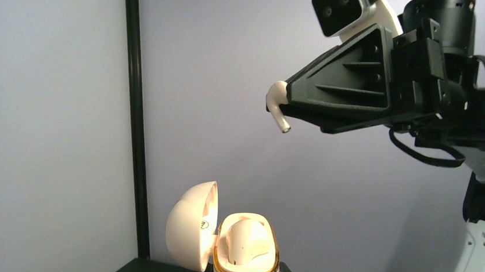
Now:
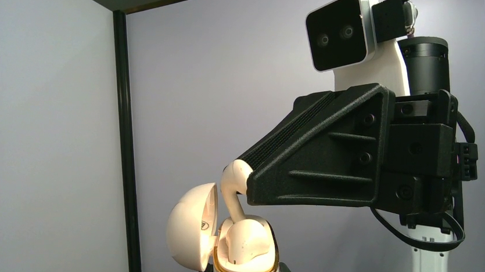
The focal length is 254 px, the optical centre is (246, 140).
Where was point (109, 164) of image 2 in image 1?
[119, 131]
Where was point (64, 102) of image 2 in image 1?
[72, 63]
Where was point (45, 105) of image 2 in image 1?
[52, 65]
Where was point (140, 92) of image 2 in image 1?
[151, 58]
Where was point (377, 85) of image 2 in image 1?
moved
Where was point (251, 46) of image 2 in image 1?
[271, 11]
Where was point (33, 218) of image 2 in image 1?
[42, 180]
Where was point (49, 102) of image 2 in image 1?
[57, 62]
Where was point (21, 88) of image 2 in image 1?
[28, 44]
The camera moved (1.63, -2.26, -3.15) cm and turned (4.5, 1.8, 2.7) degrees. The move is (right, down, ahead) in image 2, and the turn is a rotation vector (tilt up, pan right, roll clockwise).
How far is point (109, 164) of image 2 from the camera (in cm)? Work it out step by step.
Match in image 1: (119, 131)
Lens distortion: small
Corrected for the turn = (119, 131) rotated by (-4.5, -1.8, -2.7) degrees = (109, 157)
Shift in y = 157 - 164 = -7 px, too small to triangulate
Depth by eye ≈ 79.3 cm
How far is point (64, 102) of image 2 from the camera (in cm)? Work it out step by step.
Match in image 1: (72, 63)
Lens distortion: small
Corrected for the turn = (72, 63) rotated by (-4.5, -1.8, -2.7) degrees = (61, 91)
Shift in y = 91 - 102 = -11 px
Pixels from centre = 91 - 140 = -49 px
Depth = (focal length * move down - pixels from centre * move ahead) / shift = (254 * (-2.26) - (-49) * (-3.15)) / (-11) = (-574.04 - 154.35) / (-11) = -728.39 / (-11) = 66.2 cm
